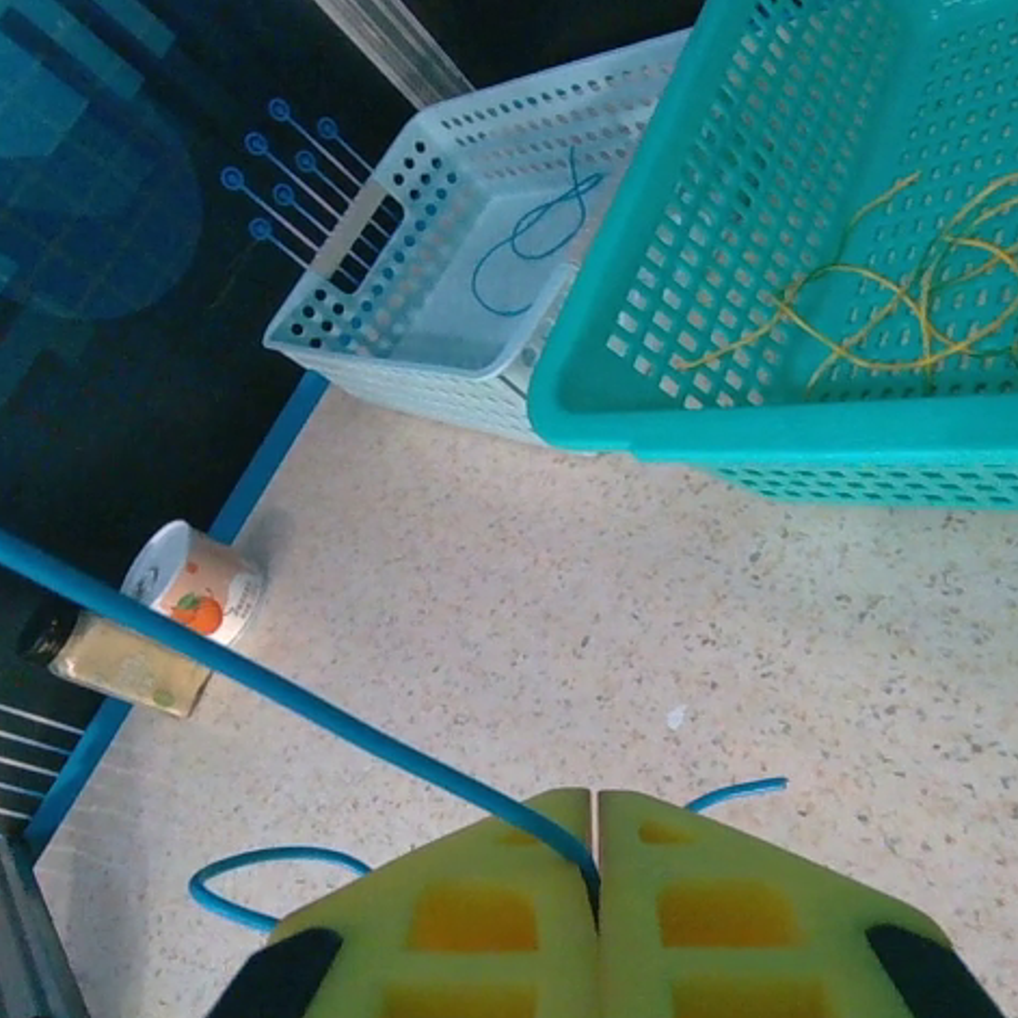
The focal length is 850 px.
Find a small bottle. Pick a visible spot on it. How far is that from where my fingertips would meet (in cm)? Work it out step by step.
Where the fingertips would meet: pixel (601, 837), depth ≈ 9.3 cm
Small bottle: pixel (83, 649), depth ≈ 50.7 cm
Forward = object depth − fingertip depth = 50.7 − 9.3 = 41.4 cm
Right of the fingertips ≈ -30.7 cm
Down from the fingertips ≈ 4.2 cm
Straight-line distance = √(forward² + right² + down²) = √(41.4² + (-30.7)² + 4.2²) = 51.7 cm
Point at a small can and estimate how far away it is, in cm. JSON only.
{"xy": [189, 578], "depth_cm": 53.6}
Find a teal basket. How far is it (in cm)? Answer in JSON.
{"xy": [805, 102], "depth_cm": 37.4}
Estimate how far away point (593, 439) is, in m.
0.261
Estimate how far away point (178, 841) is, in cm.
49.4
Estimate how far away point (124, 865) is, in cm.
51.9
